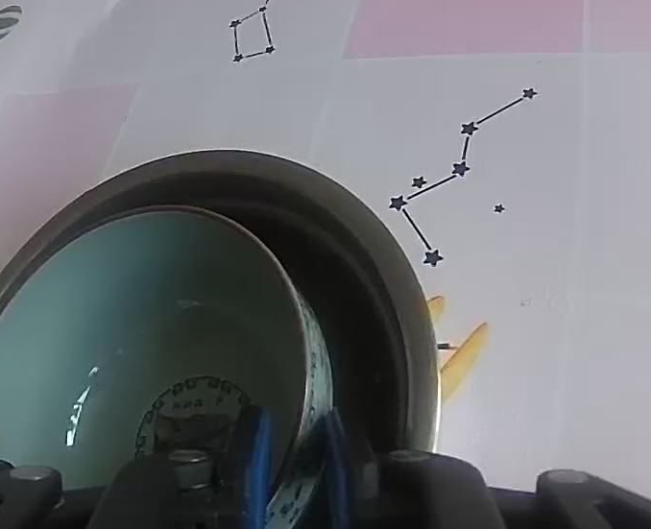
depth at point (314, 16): 306 mm
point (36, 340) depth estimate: 198 mm
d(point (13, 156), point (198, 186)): 186 mm
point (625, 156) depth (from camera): 221 mm
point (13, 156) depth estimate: 337 mm
